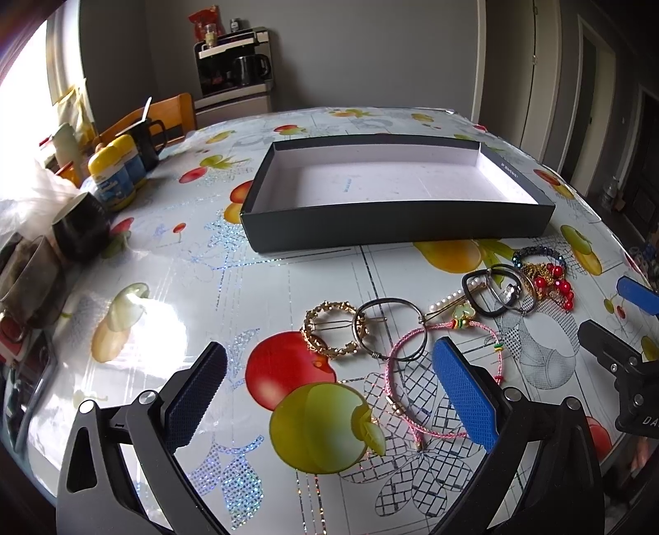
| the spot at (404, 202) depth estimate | 17.2 cm |
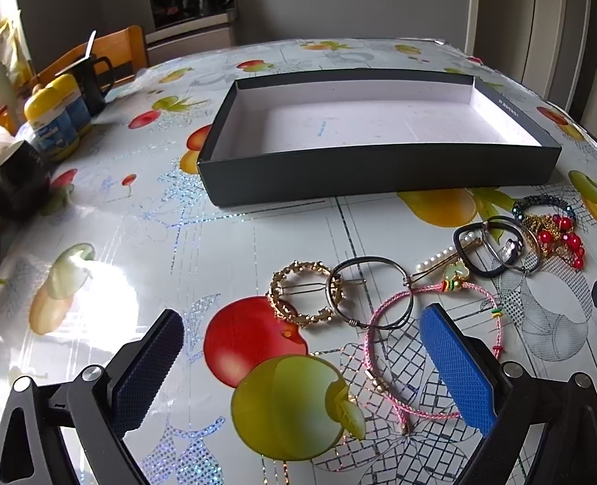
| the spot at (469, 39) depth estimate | 116.7 cm |
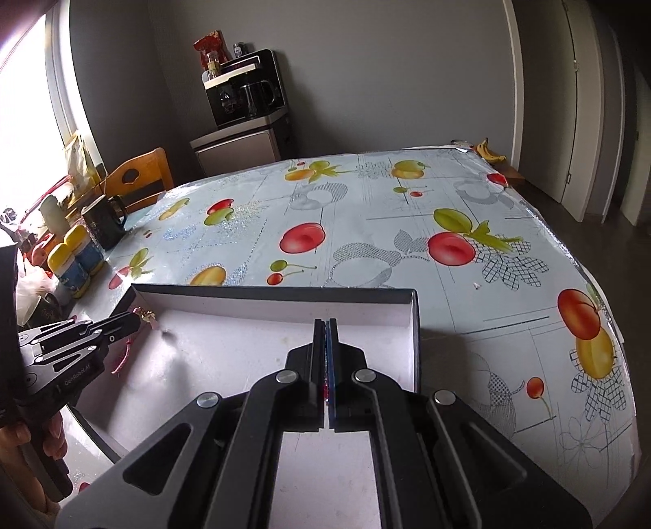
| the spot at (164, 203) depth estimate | 52.8 cm |
